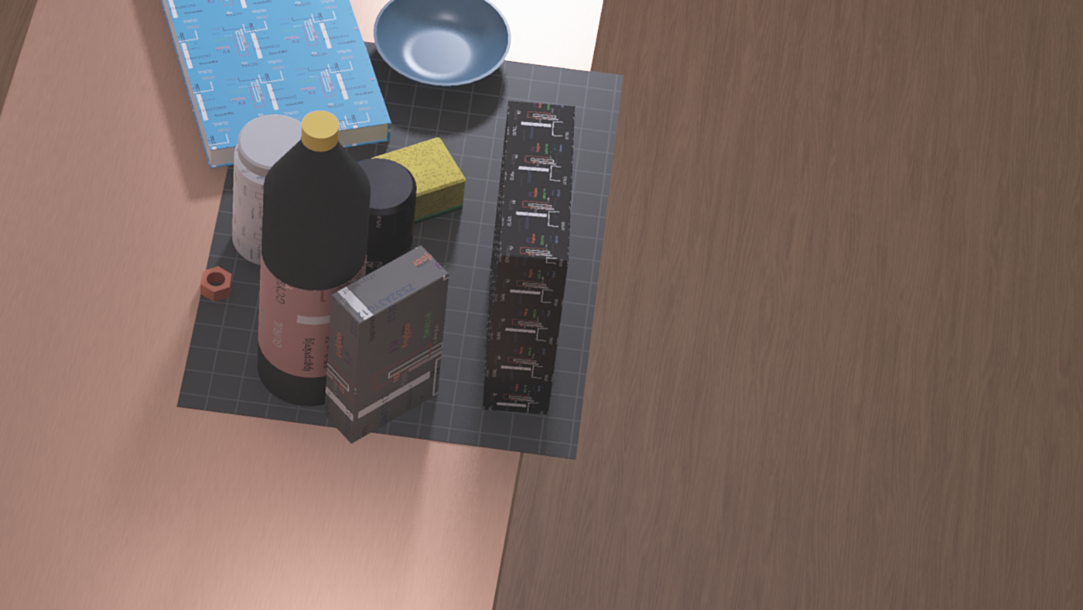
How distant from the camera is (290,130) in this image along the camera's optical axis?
3221mm

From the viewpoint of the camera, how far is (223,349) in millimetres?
3231

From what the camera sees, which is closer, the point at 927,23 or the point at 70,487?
the point at 70,487

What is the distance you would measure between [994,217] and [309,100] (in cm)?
120.7

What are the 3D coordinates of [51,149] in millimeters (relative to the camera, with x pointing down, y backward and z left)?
(-140, -3363, 443)

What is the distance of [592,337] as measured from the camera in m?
4.178

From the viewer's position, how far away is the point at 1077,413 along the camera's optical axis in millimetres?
4164

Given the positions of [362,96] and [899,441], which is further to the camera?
[899,441]

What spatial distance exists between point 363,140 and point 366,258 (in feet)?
1.003

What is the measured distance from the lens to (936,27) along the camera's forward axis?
4533mm

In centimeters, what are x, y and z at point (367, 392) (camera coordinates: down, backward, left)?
(7.4, -313.6, 14.6)

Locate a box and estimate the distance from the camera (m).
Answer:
(385,344), 3.101 m

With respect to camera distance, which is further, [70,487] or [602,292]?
[602,292]

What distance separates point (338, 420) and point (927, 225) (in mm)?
1322

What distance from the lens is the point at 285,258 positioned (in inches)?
120.39

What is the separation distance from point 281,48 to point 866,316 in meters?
1.035

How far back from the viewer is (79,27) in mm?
3462

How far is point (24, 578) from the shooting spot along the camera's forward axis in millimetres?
3062
